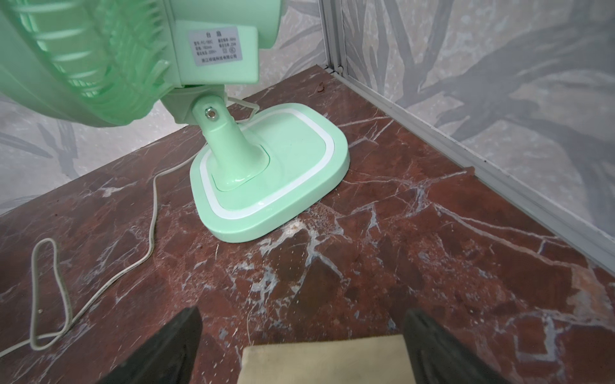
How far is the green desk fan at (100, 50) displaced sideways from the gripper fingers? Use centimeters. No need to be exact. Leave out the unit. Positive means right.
-10
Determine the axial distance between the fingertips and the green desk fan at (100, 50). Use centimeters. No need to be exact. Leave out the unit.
6
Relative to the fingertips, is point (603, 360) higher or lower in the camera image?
lower
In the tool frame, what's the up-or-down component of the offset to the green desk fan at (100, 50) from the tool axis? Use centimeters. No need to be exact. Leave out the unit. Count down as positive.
-10
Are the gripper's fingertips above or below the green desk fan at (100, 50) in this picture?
below
